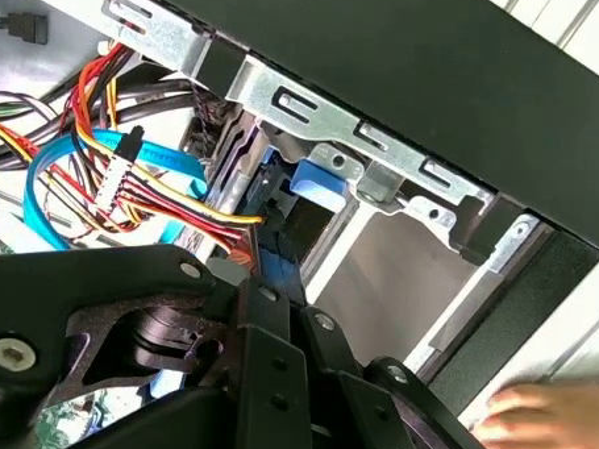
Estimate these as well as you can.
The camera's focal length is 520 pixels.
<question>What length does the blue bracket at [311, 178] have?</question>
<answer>Roughly 1.7 cm.</answer>
